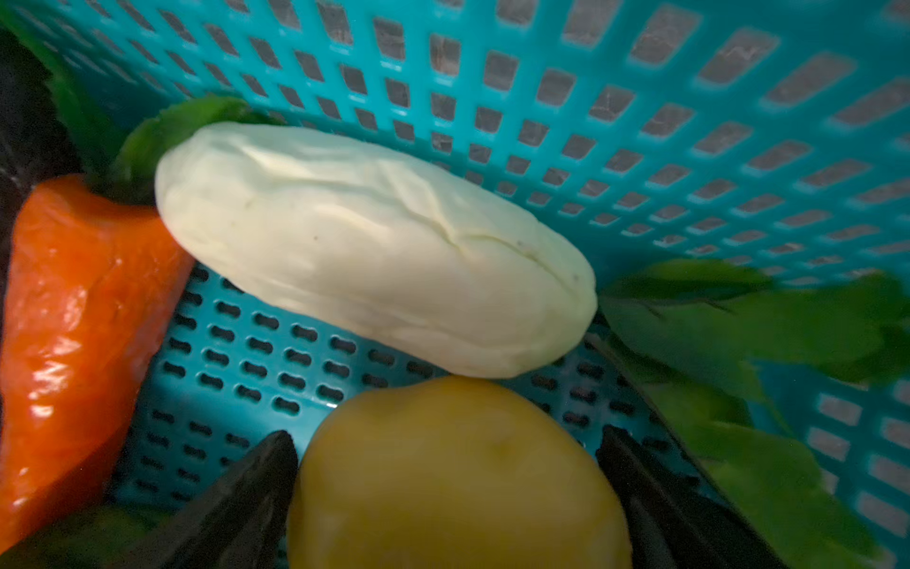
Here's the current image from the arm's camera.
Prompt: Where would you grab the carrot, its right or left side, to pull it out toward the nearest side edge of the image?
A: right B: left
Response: B

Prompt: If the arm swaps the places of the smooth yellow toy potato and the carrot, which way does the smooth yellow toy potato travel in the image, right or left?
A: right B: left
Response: B

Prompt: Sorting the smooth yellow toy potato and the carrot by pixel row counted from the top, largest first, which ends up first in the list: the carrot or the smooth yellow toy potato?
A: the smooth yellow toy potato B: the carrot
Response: A

